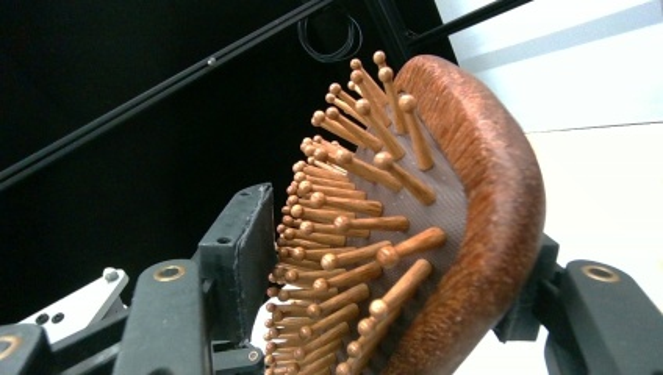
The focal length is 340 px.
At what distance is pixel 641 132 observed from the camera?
0.38 metres

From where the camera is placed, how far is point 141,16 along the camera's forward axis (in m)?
1.07

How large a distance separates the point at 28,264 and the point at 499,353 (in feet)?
4.30

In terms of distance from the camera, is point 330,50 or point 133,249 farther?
point 330,50

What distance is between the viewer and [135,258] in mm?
1153

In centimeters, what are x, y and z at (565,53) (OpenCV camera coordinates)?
(85.3, -48.5, 122.6)

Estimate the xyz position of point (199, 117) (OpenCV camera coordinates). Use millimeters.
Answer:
(-457, -241, 1180)

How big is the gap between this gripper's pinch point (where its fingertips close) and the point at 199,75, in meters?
1.16

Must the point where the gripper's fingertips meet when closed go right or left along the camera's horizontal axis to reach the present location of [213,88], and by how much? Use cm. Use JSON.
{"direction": "left", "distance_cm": 42.0}

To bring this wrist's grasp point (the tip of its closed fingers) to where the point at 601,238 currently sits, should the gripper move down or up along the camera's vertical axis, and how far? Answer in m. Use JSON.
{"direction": "down", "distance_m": 0.036}

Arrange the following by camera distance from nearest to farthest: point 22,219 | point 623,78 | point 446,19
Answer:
point 22,219
point 623,78
point 446,19

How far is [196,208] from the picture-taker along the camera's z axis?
122.0 centimetres

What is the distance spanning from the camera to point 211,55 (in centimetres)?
113.1

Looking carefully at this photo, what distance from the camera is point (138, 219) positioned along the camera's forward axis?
1.14 meters

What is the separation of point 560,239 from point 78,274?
4.290 feet

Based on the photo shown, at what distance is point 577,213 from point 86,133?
3.986ft

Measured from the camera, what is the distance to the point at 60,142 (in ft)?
3.27

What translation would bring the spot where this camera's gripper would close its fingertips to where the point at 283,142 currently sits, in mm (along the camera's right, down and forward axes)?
(-194, -181, 1230)

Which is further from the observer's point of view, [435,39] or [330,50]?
[330,50]

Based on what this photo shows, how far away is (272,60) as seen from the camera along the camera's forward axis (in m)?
1.29

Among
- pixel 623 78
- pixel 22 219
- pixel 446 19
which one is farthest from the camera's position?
pixel 446 19

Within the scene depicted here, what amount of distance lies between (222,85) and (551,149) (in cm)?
106.6

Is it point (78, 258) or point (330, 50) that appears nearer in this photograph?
point (78, 258)

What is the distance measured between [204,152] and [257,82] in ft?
1.07

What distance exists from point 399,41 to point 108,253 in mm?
1312

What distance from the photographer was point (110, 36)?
1.04 metres

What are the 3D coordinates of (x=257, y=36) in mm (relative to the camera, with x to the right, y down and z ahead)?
(-257, -527, 1185)
